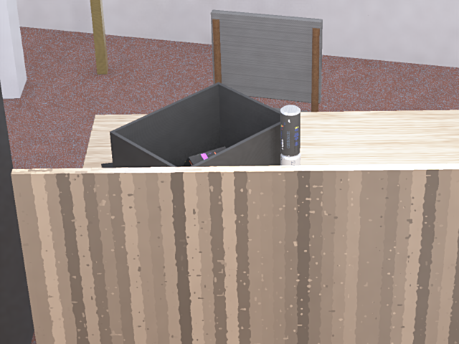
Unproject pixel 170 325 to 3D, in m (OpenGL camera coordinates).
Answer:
(-0.138, -0.358, -2.690)

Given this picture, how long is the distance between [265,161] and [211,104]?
30.1 centimetres

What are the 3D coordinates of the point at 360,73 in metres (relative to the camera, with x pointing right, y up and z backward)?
(0.644, 0.485, -5.686)

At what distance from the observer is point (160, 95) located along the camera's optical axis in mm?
5546

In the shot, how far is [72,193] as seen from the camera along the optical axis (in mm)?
2499

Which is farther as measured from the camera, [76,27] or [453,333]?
[76,27]

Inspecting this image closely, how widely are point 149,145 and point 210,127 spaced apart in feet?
0.759

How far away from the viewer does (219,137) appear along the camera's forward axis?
3.424 meters

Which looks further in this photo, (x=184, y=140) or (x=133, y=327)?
(x=184, y=140)

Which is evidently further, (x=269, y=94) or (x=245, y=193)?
(x=269, y=94)

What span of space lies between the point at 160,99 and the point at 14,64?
2.312 feet

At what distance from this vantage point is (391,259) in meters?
2.575

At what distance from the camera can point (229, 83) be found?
4445 mm

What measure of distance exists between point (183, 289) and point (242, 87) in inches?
75.12

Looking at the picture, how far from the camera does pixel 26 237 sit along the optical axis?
2.563 m

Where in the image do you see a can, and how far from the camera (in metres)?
[290,130], 3.030 metres

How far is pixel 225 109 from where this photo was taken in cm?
335.4

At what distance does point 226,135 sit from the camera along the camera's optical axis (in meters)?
3.399
